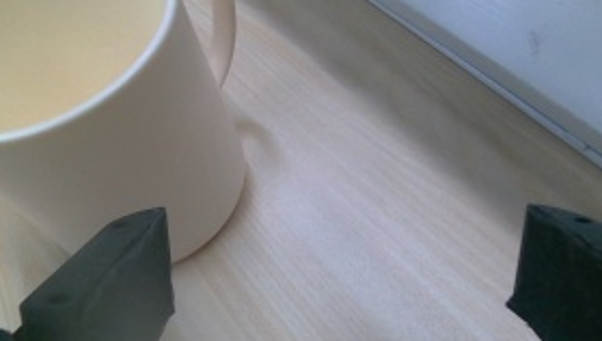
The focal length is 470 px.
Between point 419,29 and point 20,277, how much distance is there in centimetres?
21.2

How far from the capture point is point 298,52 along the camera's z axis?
0.800 ft

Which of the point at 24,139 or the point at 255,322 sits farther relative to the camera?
the point at 255,322

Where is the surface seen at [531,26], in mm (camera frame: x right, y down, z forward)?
(103, -63, 212)

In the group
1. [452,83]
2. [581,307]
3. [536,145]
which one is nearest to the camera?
[581,307]

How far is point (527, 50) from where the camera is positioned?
0.205 metres

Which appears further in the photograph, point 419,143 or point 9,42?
point 419,143

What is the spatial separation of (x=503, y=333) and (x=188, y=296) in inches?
4.56

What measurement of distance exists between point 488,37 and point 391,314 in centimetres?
12.9

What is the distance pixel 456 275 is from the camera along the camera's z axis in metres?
0.171

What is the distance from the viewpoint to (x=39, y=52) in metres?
0.173

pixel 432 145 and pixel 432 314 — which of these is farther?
pixel 432 145

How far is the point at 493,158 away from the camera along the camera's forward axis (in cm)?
19.6

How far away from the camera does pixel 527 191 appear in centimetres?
18.7

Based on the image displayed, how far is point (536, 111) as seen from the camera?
7.84 inches

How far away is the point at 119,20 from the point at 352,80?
0.106 metres

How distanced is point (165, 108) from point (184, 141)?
1.6 cm

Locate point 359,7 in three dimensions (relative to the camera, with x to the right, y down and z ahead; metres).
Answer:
(0.031, -0.087, 0.257)

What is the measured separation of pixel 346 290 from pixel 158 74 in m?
0.101

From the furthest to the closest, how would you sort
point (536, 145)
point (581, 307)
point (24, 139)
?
point (536, 145) > point (24, 139) > point (581, 307)

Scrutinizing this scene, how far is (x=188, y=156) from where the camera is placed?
15.1cm

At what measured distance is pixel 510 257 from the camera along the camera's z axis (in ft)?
0.567

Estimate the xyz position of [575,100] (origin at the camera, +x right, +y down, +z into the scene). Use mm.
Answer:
(109, -28, 188)
